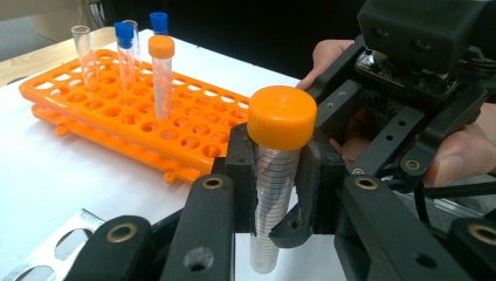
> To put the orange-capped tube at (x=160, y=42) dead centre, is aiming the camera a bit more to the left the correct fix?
Yes
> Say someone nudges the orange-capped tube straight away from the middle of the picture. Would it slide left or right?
Left
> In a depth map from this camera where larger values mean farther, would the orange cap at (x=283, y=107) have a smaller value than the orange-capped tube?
Yes
